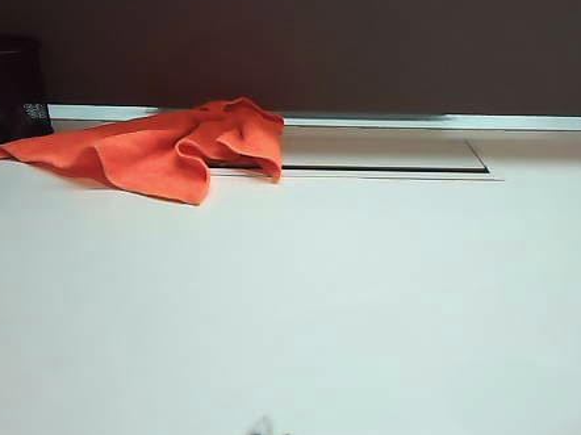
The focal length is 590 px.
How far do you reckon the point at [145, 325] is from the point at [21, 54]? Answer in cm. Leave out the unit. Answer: 39.1
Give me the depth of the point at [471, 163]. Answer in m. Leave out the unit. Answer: 0.628
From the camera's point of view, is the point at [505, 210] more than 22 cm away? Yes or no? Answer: yes
